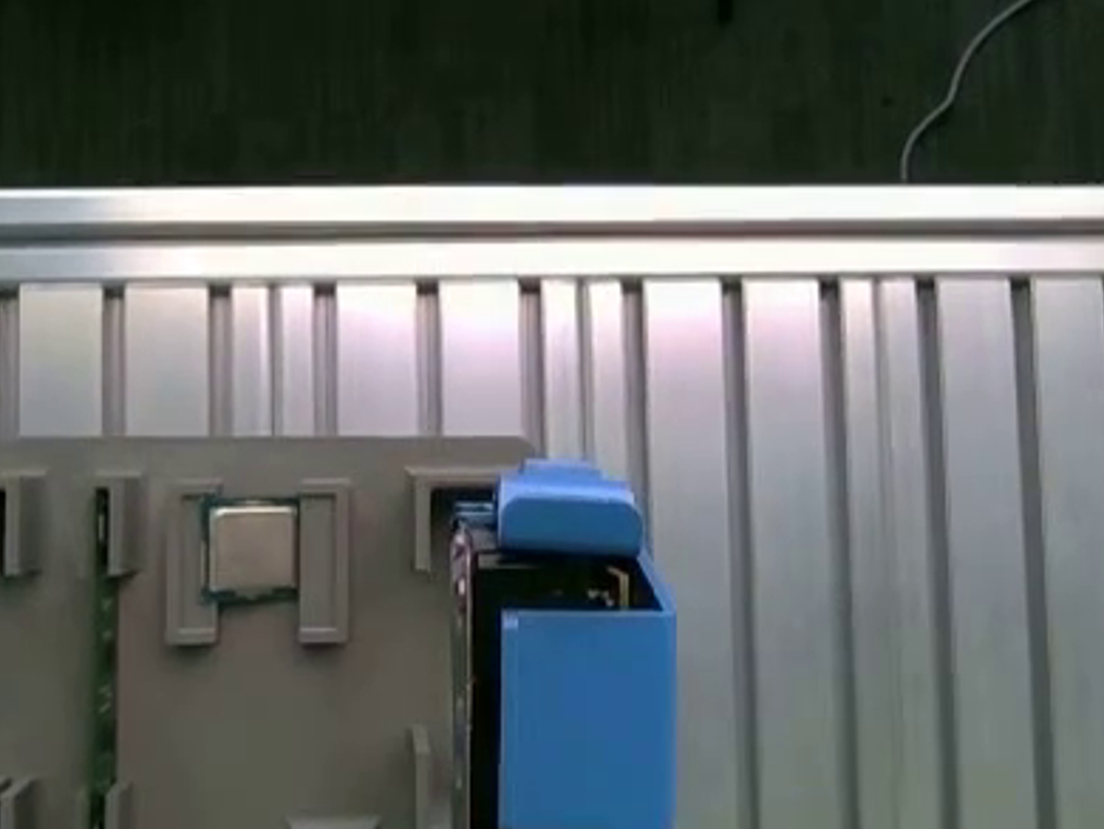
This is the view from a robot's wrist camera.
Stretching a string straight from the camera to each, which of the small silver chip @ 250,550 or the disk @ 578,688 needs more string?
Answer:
The small silver chip
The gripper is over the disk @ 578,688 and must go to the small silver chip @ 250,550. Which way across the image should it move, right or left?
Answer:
Left
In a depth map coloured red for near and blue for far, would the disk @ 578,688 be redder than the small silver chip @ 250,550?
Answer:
Yes
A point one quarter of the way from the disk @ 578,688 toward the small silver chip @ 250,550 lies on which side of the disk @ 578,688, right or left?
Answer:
Left
